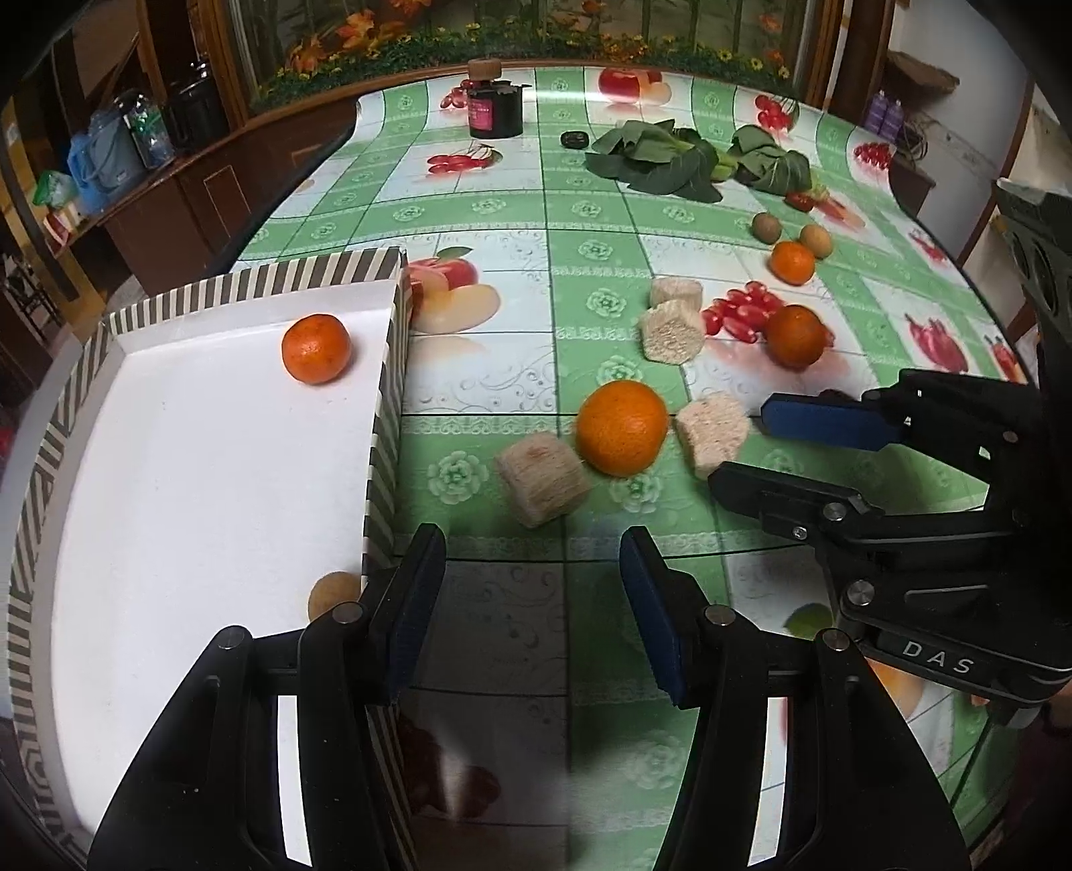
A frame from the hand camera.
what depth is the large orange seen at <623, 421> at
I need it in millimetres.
Roughly 132 mm
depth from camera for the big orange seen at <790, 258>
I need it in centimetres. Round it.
Roughly 20 cm
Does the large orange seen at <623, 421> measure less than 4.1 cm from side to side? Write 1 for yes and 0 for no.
1
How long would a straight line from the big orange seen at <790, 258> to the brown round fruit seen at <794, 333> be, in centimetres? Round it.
Roughly 8 cm
